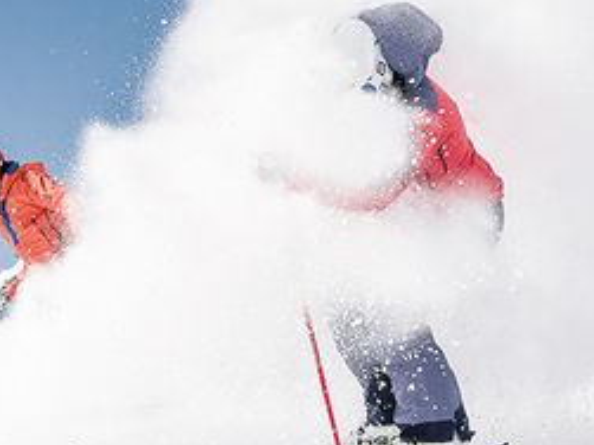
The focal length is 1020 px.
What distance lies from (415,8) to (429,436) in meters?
1.93

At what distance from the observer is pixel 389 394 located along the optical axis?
16.1 ft

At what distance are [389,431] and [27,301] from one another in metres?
4.81

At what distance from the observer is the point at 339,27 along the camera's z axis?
4.87m

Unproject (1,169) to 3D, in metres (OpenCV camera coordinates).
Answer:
(-2.58, -0.47, 8.67)

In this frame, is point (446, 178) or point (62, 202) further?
point (62, 202)

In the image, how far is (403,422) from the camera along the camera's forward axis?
462cm

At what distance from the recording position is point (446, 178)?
492 cm

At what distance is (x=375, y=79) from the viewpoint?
15.6ft

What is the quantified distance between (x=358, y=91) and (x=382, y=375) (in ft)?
4.39

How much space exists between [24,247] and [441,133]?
475 centimetres

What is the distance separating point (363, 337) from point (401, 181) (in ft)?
2.47

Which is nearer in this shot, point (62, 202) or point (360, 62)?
point (360, 62)

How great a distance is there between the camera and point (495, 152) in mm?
6606

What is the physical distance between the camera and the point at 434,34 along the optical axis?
4.82m

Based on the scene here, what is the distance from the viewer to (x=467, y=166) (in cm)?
500

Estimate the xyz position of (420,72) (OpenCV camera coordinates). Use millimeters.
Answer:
(551, -685, 4780)

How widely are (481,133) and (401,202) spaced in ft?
5.60

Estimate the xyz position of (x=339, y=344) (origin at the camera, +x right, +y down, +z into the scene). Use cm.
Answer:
(20, 59, 505)

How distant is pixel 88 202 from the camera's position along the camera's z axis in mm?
8347
